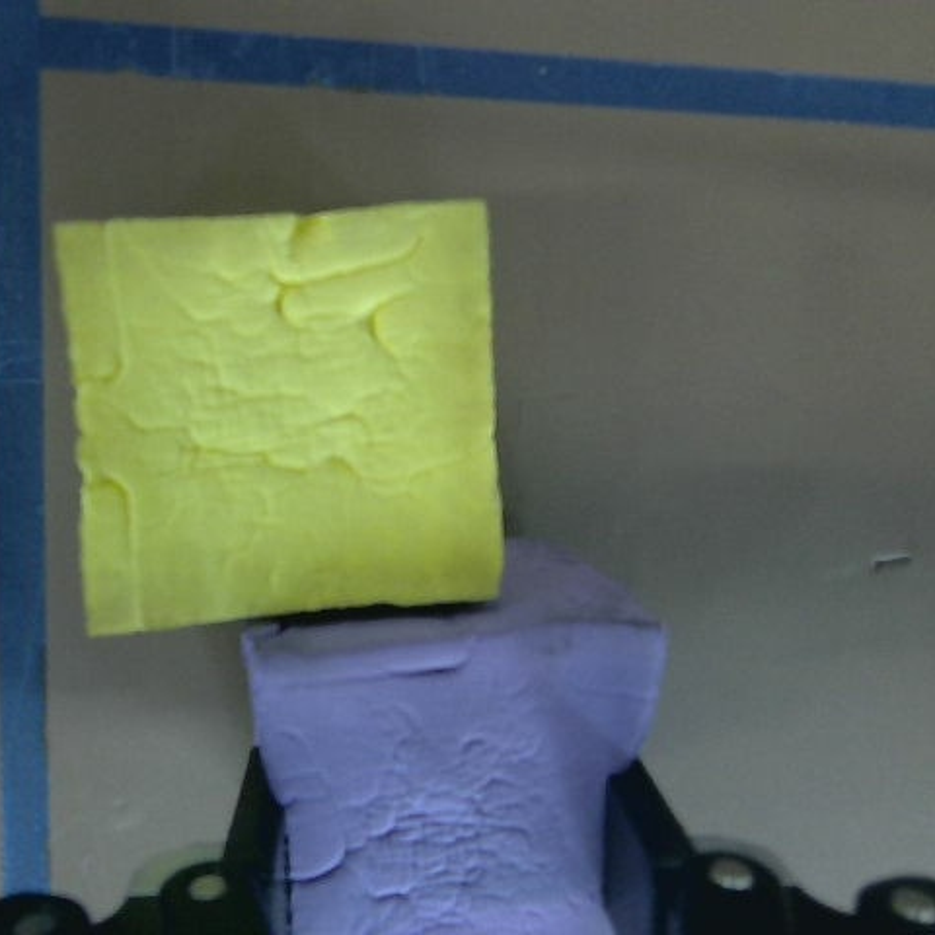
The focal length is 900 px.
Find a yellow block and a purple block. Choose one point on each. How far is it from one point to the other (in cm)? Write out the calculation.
Yellow block: pixel (281, 371), depth ≈ 12.9 cm
Purple block: pixel (443, 750), depth ≈ 13.7 cm
Gap in the image plane ≈ 6.2 cm
Depth gap = 13.7 − 12.9 = 0.8 cm
Total distance = √(gap in the image plane² + depth gap²) = √(6.2² + 0.8²) = 6.3 cm
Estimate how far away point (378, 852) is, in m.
0.137
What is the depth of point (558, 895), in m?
0.141
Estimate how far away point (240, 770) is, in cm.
19.5
